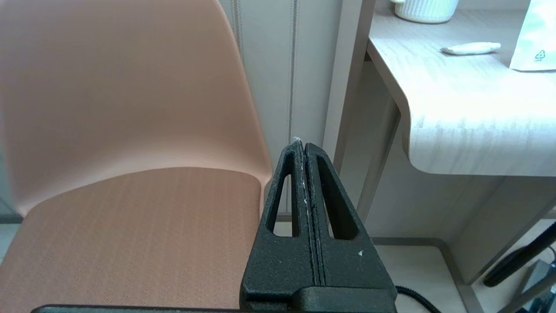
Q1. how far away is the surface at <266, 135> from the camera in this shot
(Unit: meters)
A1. 0.702 m

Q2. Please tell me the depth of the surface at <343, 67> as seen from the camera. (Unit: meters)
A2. 0.494 m

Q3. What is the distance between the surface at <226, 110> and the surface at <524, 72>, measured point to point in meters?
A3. 0.446 m

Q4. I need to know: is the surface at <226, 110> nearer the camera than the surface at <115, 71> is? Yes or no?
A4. no

